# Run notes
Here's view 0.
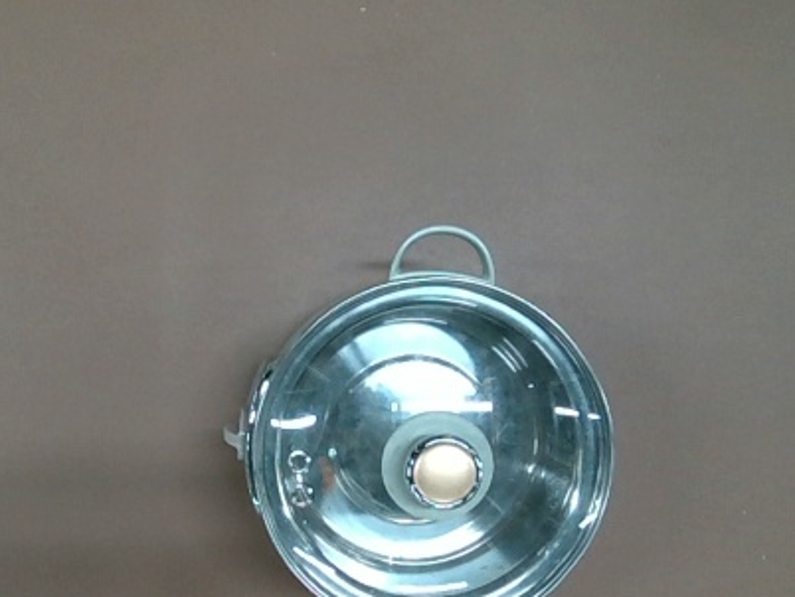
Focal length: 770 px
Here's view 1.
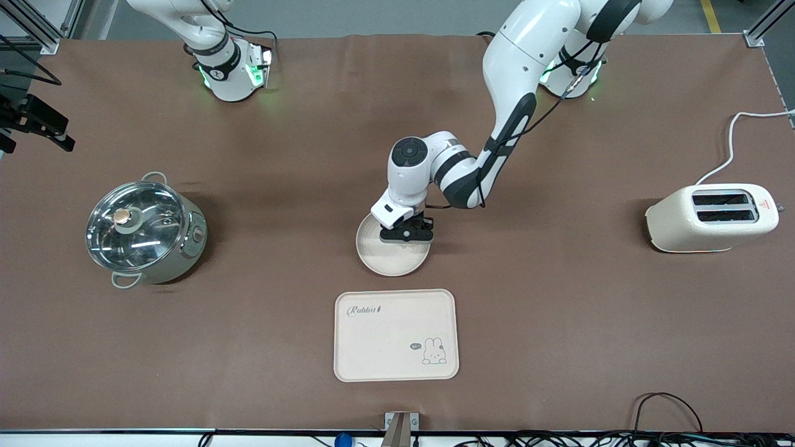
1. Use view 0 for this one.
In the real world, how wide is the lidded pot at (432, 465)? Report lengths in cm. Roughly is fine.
I'd put it at 24 centimetres.
